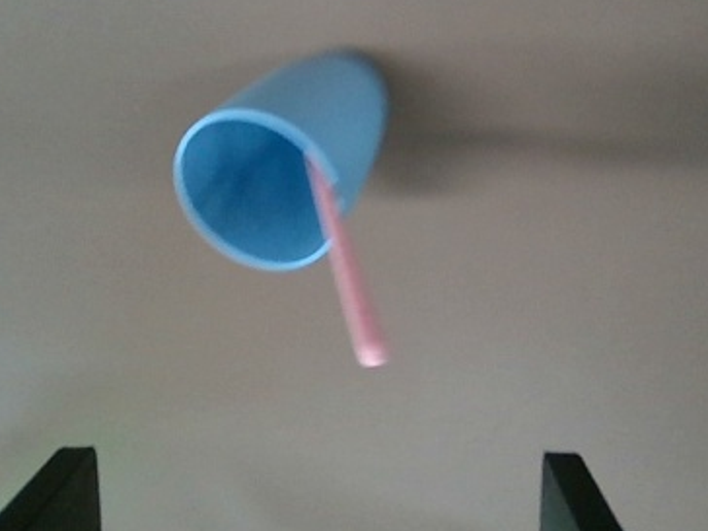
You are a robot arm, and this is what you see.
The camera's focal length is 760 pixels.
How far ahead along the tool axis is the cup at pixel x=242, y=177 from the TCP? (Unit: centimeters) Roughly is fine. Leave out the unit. 21
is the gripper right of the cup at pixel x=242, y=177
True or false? True
